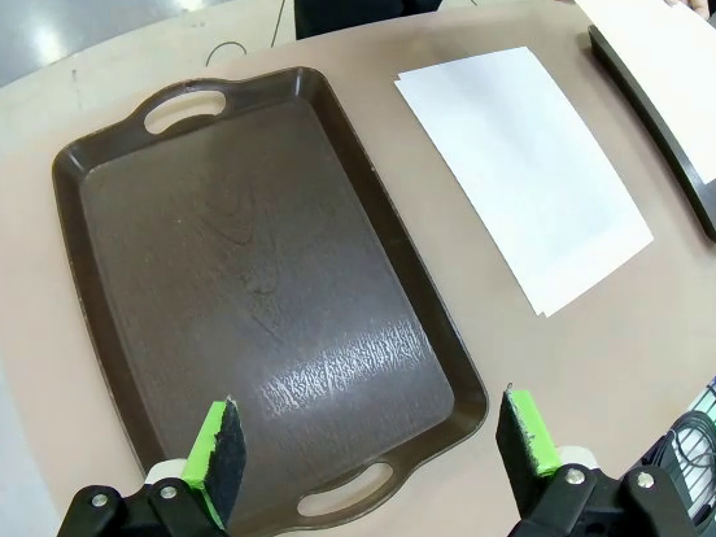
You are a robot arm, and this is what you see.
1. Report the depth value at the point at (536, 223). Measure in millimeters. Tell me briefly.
I'd estimate 479 mm.
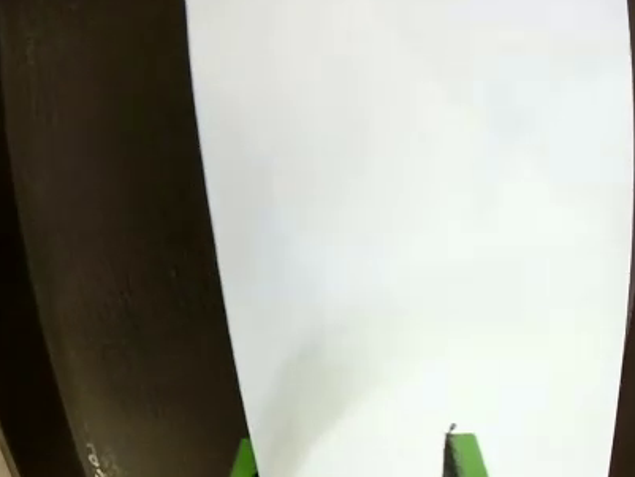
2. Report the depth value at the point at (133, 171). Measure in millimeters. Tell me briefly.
I'd estimate 169 mm.
